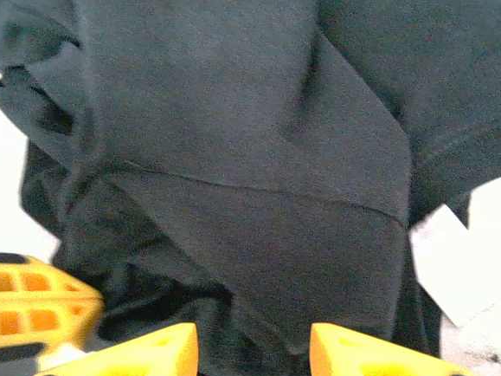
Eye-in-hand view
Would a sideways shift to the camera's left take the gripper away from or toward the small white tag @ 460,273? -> away from
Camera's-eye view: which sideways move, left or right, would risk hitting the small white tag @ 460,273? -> right
